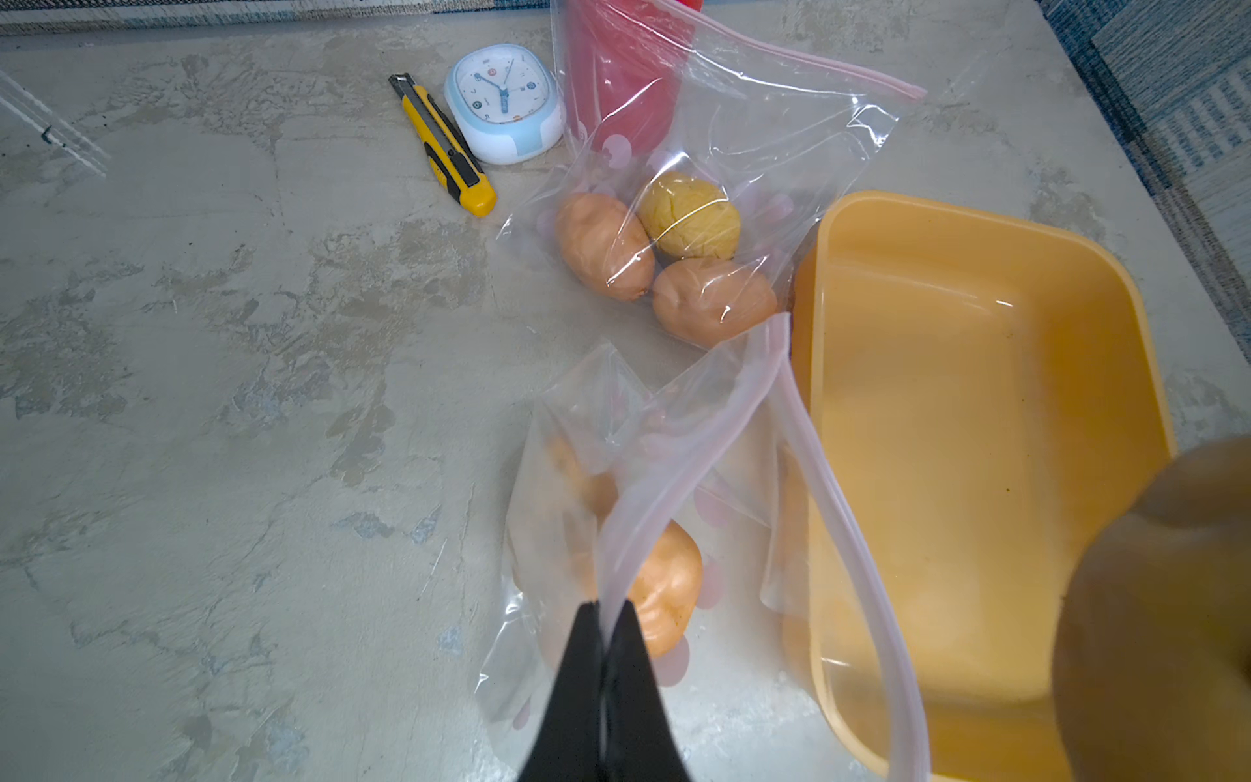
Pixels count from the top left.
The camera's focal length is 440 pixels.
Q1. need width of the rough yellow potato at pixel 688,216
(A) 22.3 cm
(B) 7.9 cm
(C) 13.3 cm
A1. B

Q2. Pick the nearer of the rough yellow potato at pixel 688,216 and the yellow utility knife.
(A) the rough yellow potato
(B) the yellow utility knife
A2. A

